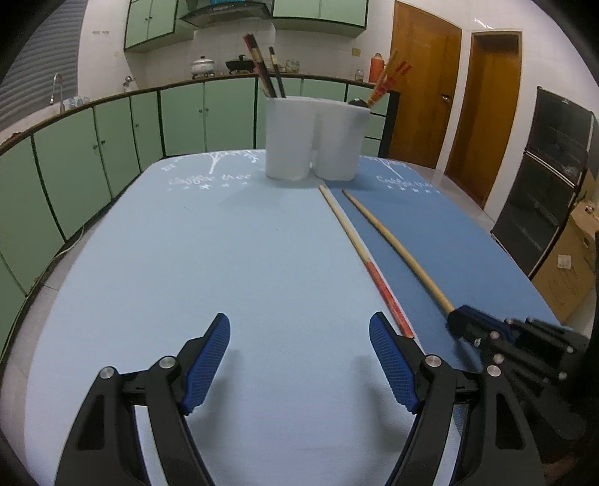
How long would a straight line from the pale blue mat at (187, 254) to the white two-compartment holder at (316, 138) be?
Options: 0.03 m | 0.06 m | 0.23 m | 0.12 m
0.23 m
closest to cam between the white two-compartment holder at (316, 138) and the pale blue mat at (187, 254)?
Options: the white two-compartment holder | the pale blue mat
the pale blue mat
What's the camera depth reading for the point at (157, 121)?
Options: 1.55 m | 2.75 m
1.55 m
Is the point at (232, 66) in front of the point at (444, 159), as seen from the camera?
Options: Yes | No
Yes
